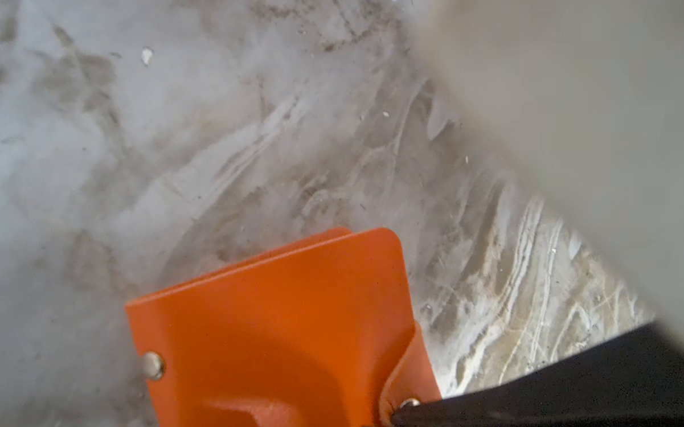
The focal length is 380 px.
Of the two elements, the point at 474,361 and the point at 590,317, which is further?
the point at 590,317

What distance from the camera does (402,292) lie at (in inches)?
4.58

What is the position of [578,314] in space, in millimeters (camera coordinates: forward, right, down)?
(186, 109, 45)

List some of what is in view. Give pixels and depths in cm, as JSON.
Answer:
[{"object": "card holder", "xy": [275, 321], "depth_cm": 9.5}]

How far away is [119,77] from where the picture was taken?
94 millimetres

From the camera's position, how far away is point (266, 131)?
0.114 metres

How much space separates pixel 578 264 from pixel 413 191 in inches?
4.05

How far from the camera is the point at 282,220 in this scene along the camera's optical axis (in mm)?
114

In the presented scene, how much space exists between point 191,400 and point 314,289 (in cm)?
3.9

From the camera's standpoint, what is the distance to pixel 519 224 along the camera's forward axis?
0.169 m

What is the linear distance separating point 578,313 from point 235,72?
0.179 meters

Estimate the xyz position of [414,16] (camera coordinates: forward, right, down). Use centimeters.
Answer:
(14.8, 2.6, -6.7)

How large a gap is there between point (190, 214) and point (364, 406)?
6.9 centimetres

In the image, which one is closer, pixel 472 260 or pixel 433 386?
pixel 433 386

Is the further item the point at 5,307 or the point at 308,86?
the point at 308,86

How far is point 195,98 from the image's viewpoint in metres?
0.104

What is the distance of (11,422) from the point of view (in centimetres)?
7.6

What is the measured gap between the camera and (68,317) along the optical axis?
0.083 meters
